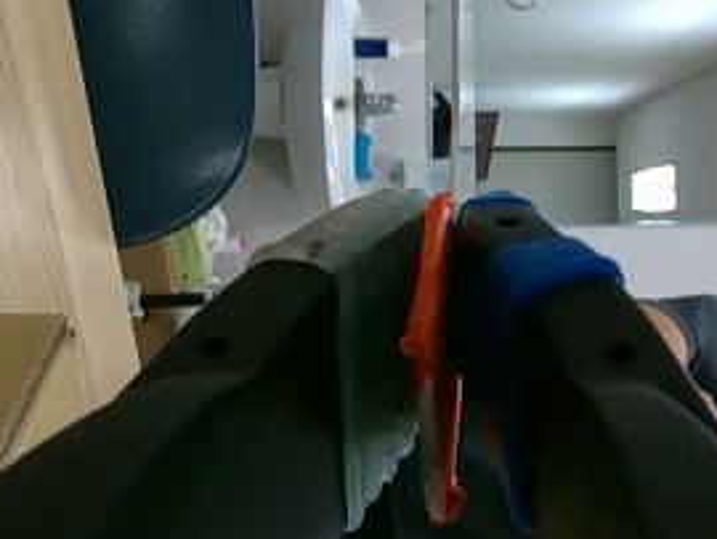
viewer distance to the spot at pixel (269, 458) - 88 mm
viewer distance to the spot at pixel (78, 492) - 71 mm
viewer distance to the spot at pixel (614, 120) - 2809 mm
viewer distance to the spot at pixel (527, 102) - 2799 mm
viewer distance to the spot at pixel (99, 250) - 578 mm
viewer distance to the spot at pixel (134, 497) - 72 mm
